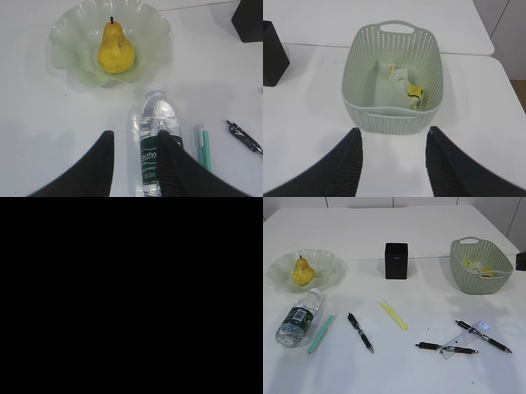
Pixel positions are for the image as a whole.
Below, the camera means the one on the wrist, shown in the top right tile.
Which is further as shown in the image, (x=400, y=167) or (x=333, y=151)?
(x=400, y=167)

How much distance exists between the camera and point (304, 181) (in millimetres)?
67

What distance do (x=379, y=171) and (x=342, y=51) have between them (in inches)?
11.63

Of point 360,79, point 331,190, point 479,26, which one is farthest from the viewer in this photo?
point 479,26

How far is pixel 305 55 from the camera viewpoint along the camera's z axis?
463 mm

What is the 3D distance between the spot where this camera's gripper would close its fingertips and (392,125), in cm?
17.9

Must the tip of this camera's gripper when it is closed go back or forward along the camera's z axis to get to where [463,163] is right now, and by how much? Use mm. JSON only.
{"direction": "back", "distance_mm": 42}

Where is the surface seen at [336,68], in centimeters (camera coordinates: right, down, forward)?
(-12.9, -4.9, 44.2)

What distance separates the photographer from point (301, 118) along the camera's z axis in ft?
1.166

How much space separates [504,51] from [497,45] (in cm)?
6.7

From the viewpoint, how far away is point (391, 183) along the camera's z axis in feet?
0.960

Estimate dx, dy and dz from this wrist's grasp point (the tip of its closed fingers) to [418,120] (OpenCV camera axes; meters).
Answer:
(0.033, 0.016, 0.162)

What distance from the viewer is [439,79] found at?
1.087 feet

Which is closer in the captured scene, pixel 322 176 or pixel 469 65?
pixel 322 176

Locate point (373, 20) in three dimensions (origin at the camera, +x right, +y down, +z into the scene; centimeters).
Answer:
(-6.2, -19.8, 57.0)

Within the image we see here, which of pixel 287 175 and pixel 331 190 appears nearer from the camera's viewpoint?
pixel 331 190

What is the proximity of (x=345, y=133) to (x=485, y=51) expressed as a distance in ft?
1.269

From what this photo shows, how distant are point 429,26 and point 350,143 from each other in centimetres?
52.7

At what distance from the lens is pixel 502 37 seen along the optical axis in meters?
1.075

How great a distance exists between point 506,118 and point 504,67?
1.007 m

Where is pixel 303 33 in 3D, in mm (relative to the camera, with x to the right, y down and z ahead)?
(-234, -145, 515)

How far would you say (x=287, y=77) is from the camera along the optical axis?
41.7 cm

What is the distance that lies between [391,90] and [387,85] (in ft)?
0.052

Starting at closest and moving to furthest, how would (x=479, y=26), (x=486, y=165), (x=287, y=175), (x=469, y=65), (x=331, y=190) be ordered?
(x=331, y=190) → (x=287, y=175) → (x=486, y=165) → (x=469, y=65) → (x=479, y=26)

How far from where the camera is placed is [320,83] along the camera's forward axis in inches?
16.21

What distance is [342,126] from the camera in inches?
13.76

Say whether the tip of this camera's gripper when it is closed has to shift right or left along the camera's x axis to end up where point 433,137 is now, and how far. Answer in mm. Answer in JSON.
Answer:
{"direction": "right", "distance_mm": 20}
